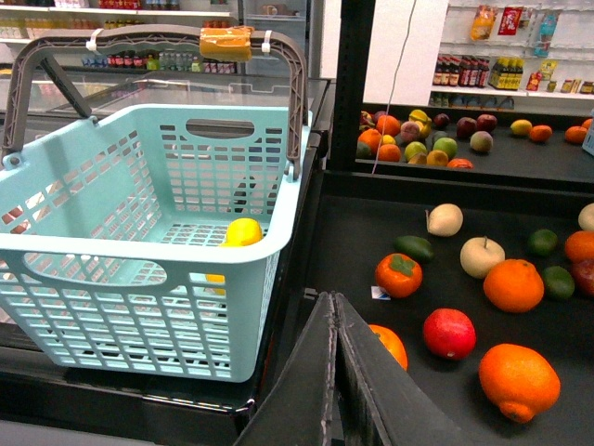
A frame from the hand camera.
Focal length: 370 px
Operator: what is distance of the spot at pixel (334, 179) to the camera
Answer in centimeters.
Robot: 101.4
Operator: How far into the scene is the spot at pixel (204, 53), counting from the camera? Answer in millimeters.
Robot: 324
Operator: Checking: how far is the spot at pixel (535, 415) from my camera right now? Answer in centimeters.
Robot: 49.6
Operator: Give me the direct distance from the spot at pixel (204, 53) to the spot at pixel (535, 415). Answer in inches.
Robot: 23.6
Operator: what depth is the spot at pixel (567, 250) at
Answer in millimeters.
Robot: 833
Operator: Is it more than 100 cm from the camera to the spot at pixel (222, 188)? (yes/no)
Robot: no
